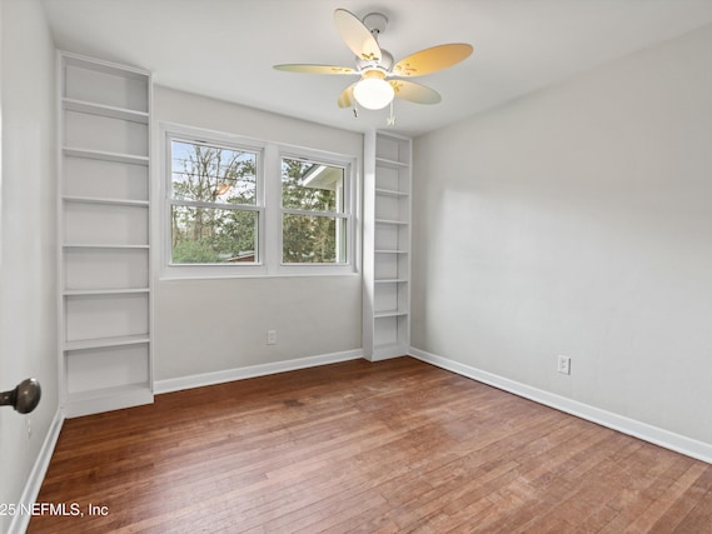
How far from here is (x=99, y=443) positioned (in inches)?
92.8

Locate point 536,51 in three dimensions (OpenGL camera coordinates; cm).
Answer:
(120, 143, -244)

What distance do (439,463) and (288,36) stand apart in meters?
2.72

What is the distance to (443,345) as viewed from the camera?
12.9 feet

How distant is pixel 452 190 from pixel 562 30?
1.75 m

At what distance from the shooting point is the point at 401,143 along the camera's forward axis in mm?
4377

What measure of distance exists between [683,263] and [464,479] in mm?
1839

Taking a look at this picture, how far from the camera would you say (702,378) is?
2.14 m

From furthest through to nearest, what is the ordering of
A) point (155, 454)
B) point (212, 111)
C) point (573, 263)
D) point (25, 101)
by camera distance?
1. point (212, 111)
2. point (573, 263)
3. point (155, 454)
4. point (25, 101)

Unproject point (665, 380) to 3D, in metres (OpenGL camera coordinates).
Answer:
(1.95, -0.72, -2.28)

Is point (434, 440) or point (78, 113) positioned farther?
point (78, 113)

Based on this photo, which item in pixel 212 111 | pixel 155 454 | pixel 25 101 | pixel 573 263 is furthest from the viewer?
pixel 212 111

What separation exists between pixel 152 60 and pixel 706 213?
12.2 feet

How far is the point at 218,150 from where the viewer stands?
3528 millimetres

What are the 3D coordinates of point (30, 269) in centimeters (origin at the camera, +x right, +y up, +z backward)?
(-162, -1, -193)

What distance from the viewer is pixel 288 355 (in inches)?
150

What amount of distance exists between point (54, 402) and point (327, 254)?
2.52 m

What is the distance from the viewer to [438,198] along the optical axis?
3.99m

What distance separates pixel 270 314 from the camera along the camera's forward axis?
370 cm

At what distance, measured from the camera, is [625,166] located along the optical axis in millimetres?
2465

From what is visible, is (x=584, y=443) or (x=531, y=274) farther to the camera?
(x=531, y=274)

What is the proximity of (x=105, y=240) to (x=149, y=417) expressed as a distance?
4.42 ft
